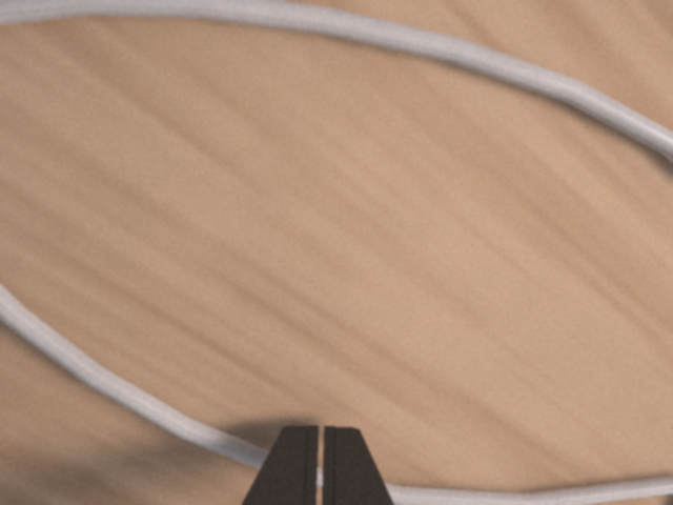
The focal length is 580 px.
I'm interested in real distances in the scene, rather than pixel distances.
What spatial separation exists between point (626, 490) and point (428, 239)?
89mm

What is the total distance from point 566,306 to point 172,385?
0.291 feet

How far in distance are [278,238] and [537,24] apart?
0.064 m

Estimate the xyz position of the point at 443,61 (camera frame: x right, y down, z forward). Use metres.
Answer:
(0.020, -0.036, 0.109)

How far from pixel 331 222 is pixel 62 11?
0.059 m

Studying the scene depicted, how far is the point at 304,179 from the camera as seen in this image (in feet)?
0.368

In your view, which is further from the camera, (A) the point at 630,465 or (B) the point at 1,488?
(A) the point at 630,465

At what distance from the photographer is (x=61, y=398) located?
120 mm

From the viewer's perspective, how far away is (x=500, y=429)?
14.0cm

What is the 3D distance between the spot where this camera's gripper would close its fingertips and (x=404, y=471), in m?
0.026

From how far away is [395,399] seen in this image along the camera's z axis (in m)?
0.133

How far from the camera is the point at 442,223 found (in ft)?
0.392

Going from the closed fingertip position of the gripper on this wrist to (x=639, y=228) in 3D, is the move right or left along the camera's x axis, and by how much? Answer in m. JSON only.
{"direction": "right", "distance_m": 0.070}

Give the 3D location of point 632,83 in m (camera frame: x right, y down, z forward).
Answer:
(0.059, -0.034, 0.115)

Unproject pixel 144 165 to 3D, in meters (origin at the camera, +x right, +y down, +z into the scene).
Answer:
(-0.036, -0.016, 0.107)

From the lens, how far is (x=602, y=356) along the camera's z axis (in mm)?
137

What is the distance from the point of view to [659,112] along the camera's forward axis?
4.66 inches

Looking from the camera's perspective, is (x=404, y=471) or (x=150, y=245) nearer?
(x=150, y=245)

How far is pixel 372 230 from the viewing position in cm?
11.8

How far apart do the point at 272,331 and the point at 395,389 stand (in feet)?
0.105

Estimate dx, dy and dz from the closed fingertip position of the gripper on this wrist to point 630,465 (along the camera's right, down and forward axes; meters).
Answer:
(0.080, 0.015, 0.022)

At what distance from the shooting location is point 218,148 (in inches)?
4.24

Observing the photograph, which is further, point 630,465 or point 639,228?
point 630,465

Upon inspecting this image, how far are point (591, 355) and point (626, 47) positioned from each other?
0.069 meters
